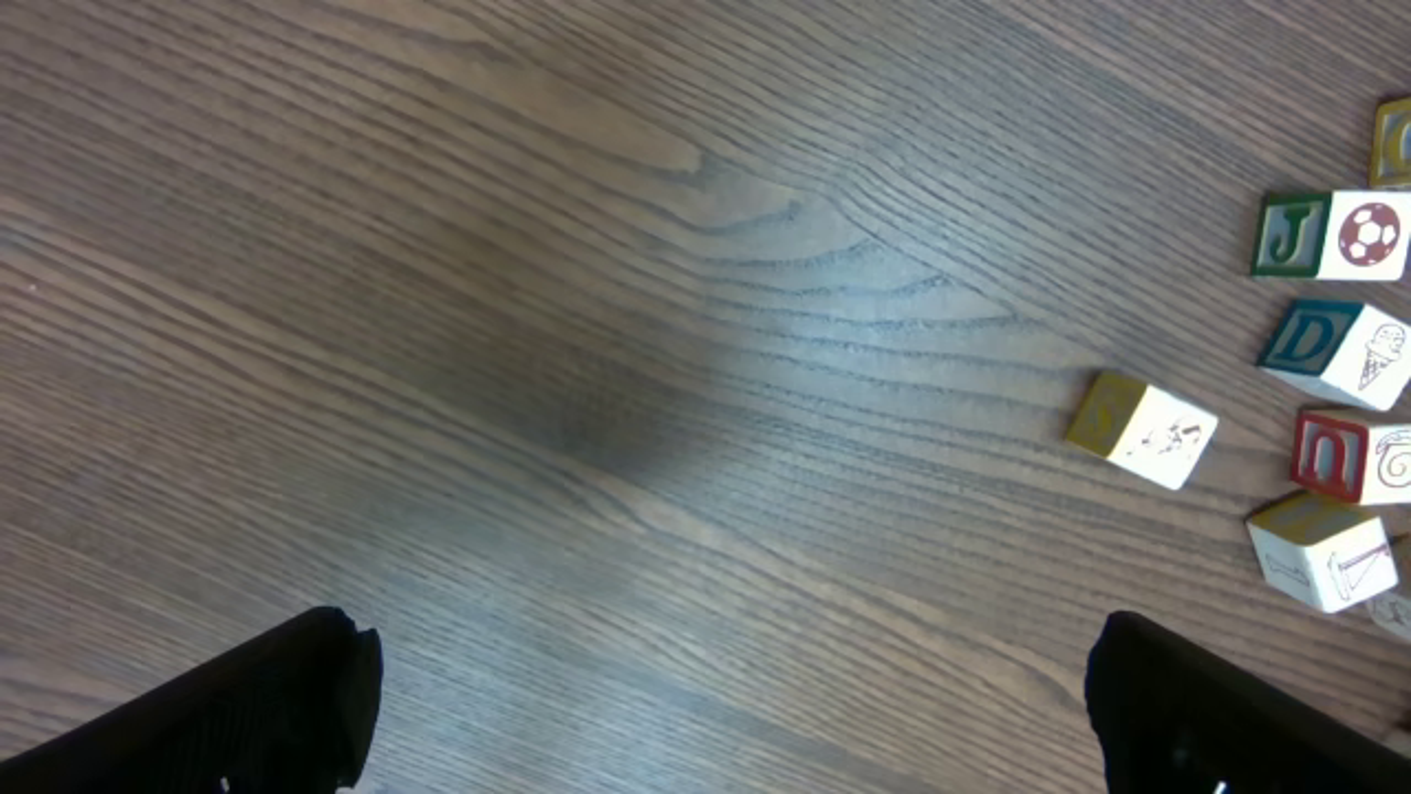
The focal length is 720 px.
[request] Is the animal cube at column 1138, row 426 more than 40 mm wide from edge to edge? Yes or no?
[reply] No.
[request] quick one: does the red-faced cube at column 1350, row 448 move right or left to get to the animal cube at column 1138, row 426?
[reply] Left.
